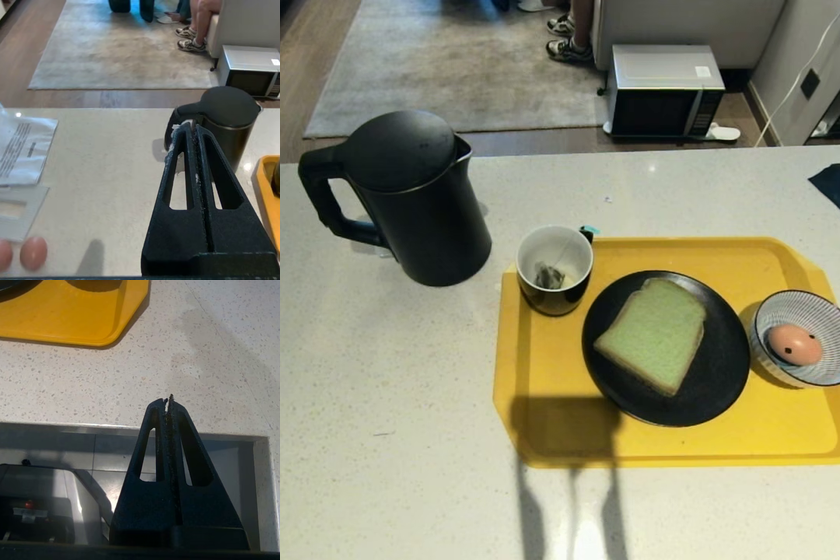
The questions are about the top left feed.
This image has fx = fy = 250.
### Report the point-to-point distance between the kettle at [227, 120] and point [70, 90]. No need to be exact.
That's roughly 186 cm.

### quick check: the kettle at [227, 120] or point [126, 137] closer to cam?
The kettle at [227, 120] is the nearer one.

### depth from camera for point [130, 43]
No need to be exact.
Roughly 260 cm.

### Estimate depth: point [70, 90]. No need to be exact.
It's about 212 cm away.

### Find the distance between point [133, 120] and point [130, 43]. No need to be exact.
About 212 cm, straight-line.

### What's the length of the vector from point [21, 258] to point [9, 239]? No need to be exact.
Looks like 7 cm.

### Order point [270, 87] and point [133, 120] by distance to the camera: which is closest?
That would be point [133, 120].

